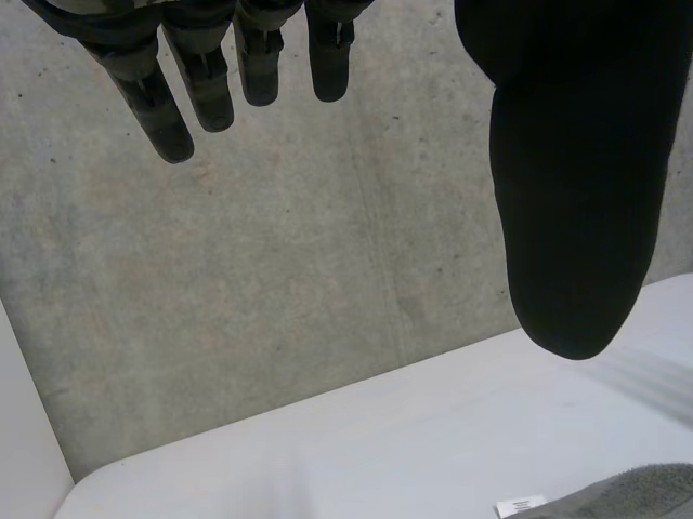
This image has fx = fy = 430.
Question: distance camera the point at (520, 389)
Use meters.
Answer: 0.594 meters

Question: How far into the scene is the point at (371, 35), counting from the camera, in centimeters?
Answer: 67.6 centimeters

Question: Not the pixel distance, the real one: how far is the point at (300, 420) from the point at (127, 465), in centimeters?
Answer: 27.4 centimeters

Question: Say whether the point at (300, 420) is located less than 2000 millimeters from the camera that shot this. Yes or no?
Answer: Yes

